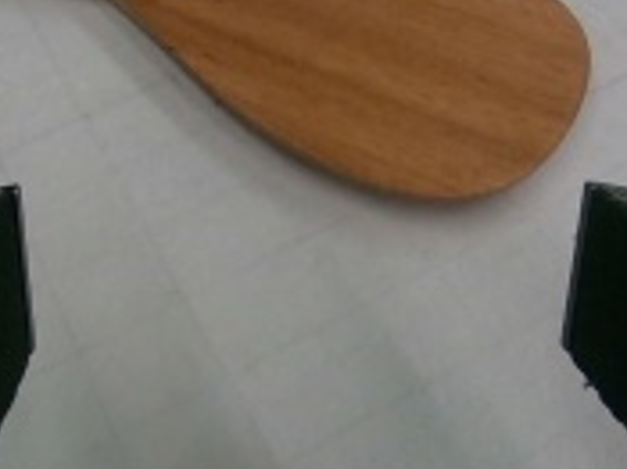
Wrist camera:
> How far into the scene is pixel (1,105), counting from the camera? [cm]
19.0
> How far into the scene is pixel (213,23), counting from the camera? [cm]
19.4
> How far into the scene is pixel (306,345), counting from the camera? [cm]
15.4
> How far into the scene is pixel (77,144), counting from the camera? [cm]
18.2
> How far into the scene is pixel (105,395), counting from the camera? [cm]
14.8
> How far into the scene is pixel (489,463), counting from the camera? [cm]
14.1
